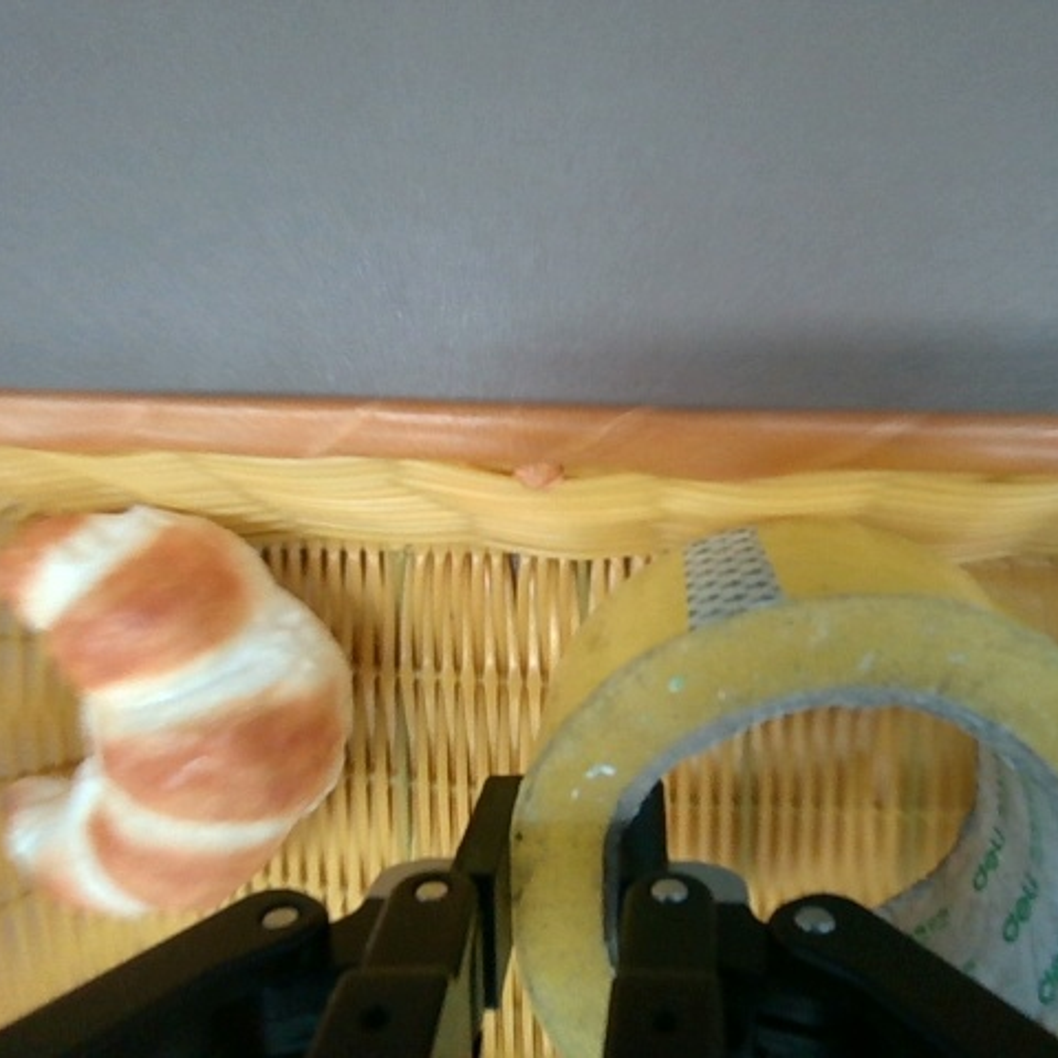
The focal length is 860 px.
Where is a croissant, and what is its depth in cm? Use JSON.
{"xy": [177, 706], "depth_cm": 17.6}
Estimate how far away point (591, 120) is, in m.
0.199
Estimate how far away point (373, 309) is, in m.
0.210
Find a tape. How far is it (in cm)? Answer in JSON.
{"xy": [860, 728], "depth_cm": 22.4}
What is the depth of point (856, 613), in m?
0.124
